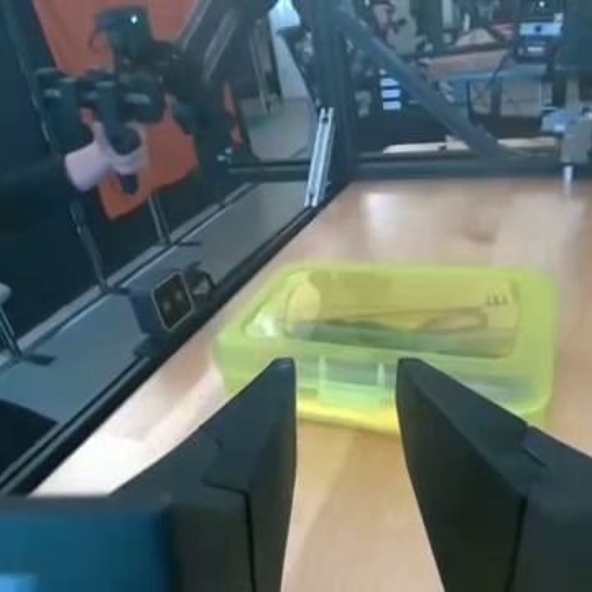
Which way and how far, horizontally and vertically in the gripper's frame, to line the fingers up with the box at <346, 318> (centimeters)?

right 2.2 centimeters and down 10.5 centimeters

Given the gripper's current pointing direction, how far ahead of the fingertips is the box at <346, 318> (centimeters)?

28.7 centimeters

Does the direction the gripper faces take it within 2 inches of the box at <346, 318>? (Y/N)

N

